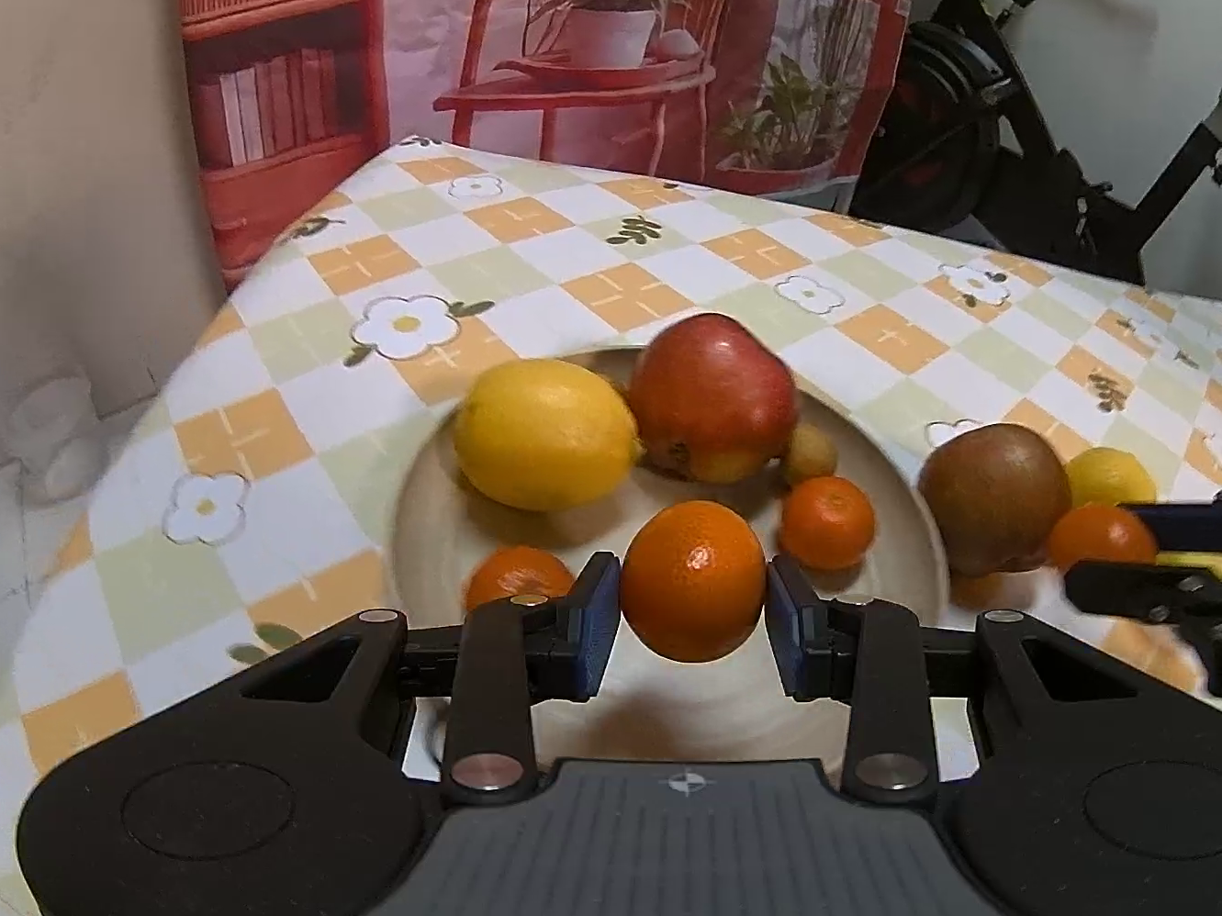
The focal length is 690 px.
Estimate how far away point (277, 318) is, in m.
0.309
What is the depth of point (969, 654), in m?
0.096
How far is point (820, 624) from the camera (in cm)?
11.3
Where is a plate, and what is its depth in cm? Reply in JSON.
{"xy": [428, 513], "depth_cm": 22.3}
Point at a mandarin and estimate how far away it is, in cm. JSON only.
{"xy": [1100, 536], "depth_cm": 19.8}
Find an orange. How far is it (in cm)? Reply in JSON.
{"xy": [694, 582], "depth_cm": 13.5}
